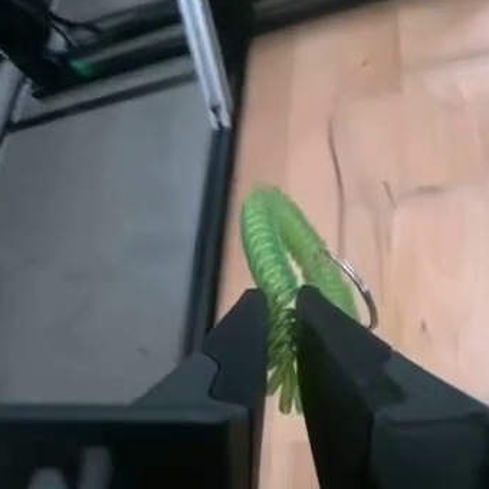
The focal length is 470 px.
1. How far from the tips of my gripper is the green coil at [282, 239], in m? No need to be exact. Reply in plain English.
I estimate 0.03 metres.
